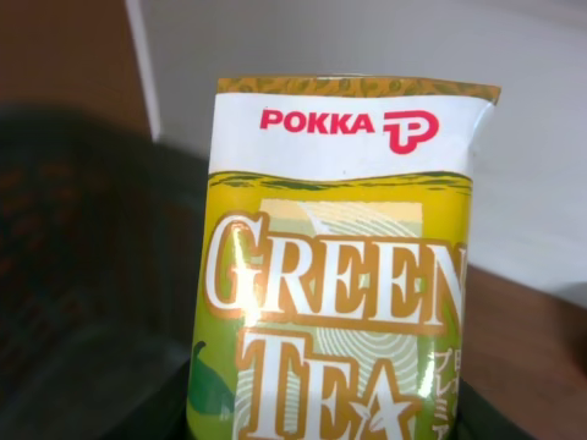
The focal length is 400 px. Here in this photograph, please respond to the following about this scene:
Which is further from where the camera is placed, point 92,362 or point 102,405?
point 92,362

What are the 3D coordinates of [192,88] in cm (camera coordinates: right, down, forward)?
(-15.9, -20.9, 64.1)

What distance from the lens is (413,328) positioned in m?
0.061

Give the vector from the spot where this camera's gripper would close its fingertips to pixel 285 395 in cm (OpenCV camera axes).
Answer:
(-0.6, -0.7, -3.4)

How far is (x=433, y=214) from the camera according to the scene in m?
0.064

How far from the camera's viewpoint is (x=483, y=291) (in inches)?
23.67

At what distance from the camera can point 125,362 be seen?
17.08 inches

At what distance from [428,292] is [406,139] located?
1.03 inches

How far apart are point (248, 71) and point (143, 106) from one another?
208 mm

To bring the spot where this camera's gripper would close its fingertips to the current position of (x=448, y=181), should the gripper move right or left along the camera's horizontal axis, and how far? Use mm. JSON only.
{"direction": "right", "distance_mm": 21}

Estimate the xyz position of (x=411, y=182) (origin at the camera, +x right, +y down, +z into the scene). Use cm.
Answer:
(2.0, -0.6, 6.6)

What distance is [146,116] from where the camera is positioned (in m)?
0.686

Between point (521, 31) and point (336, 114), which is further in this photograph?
point (521, 31)

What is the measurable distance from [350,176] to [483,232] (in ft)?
1.956

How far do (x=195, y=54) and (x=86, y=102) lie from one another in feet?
0.551

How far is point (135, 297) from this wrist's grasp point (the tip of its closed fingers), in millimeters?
418

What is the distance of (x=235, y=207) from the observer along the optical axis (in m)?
0.069

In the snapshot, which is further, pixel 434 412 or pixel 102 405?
pixel 102 405

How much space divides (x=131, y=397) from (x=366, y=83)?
0.436 metres

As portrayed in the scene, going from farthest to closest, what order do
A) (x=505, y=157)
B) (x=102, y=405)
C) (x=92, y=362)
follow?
1. (x=505, y=157)
2. (x=92, y=362)
3. (x=102, y=405)

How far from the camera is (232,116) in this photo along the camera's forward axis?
0.241 ft

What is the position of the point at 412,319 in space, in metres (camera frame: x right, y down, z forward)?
(0.019, 0.016, 0.061)

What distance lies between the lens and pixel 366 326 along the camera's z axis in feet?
0.204

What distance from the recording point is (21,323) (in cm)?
40.1

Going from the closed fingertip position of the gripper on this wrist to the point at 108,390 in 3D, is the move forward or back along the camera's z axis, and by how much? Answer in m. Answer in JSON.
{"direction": "forward", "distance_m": 0.319}

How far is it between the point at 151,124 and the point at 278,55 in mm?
283

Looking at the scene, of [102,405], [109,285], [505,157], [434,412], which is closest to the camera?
[434,412]
